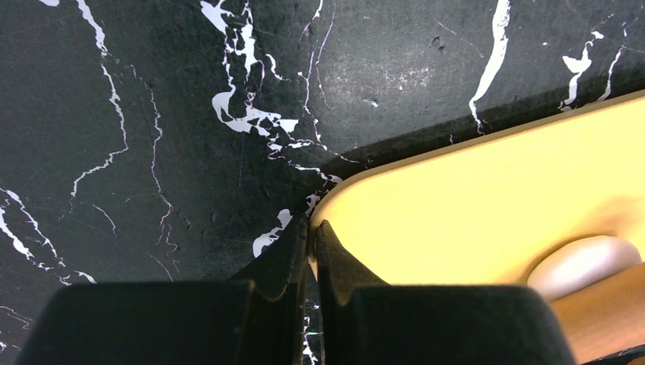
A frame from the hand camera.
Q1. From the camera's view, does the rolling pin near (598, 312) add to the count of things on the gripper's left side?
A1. no

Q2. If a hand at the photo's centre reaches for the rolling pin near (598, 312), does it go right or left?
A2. right

